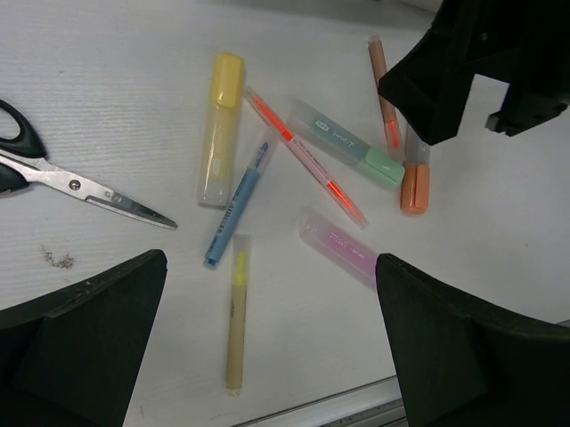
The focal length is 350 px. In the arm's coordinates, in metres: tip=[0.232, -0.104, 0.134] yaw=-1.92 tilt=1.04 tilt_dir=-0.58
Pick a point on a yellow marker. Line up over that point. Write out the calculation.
Yellow marker: pixel (240, 275)
Going straight down, the gripper lands at: (217, 257)
Offset right in the picture ≈ 0.019 m
Offset up in the picture ≈ -0.013 m
Picture right, in the arm's axes = (cos(yaw), sin(yaw)) = (cos(-1.92), sin(-1.92)) = (-0.342, -0.940)
Picture up, in the arm's axes = (-sin(yaw), cos(yaw)) = (0.940, -0.342)
Move = offset right × picture right + offset up × picture up = 0.019 × (-0.342, -0.940) + (-0.013) × (0.940, -0.342) = (-0.019, -0.013) m
Goal = tip + move = (0.232, -0.104) + (-0.019, -0.013) = (0.213, -0.117) m
Distance to move = √((-0.019)² + (-0.013)²) = 0.023 m
Lined up before moving (within 0.02 m)? 0.023 ≥ 0.02, so no
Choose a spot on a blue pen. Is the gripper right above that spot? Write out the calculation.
Blue pen: pixel (270, 141)
Going straight down, the gripper lands at: (217, 257)
Offset right in the picture ≈ 0.041 m
Offset up in the picture ≈ 0.093 m
Picture right, in the arm's axes = (cos(yaw), sin(yaw)) = (cos(-1.92), sin(-1.92)) = (-0.342, -0.940)
Picture up, in the arm's axes = (-sin(yaw), cos(yaw)) = (0.940, -0.342)
Move = offset right × picture right + offset up × picture up = 0.041 × (-0.342, -0.940) + 0.093 × (0.940, -0.342) = (0.073, -0.070) m
Goal = tip + move = (0.232, -0.104) + (0.073, -0.070) = (0.305, -0.174) m
Distance to move = √(0.073² + (-0.070)²) = 0.101 m
Lined up (within 0.02 m)? 0.101 ≥ 0.02, so no
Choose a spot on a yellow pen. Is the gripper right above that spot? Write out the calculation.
Yellow pen: pixel (216, 169)
Going straight down, the gripper lands at: (217, 257)
Offset right in the picture ≈ -0.004 m
Offset up in the picture ≈ 0.063 m
Picture right, in the arm's axes = (cos(yaw), sin(yaw)) = (cos(-1.92), sin(-1.92)) = (-0.342, -0.940)
Picture up, in the arm's axes = (-sin(yaw), cos(yaw)) = (0.940, -0.342)
Move = offset right × picture right + offset up × picture up = -0.004 × (-0.342, -0.940) + 0.063 × (0.940, -0.342) = (0.061, -0.018) m
Goal = tip + move = (0.232, -0.104) + (0.061, -0.018) = (0.293, -0.122) m
Distance to move = √(0.061² + (-0.018)²) = 0.064 m
Lined up (within 0.02 m)? 0.064 ≥ 0.02, so no
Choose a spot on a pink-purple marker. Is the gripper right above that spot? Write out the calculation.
Pink-purple marker: pixel (321, 235)
Going straight down, the gripper lands at: (217, 257)
Offset right in the picture ≈ 0.083 m
Offset up in the picture ≈ 0.017 m
Picture right, in the arm's axes = (cos(yaw), sin(yaw)) = (cos(-1.92), sin(-1.92)) = (-0.342, -0.940)
Picture up, in the arm's axes = (-sin(yaw), cos(yaw)) = (0.940, -0.342)
Move = offset right × picture right + offset up × picture up = 0.083 × (-0.342, -0.940) + 0.017 × (0.940, -0.342) = (-0.012, -0.084) m
Goal = tip + move = (0.232, -0.104) + (-0.012, -0.084) = (0.220, -0.188) m
Distance to move = √((-0.012)² + (-0.084)²) = 0.085 m
Lined up (within 0.02 m)? 0.085 ≥ 0.02, so no
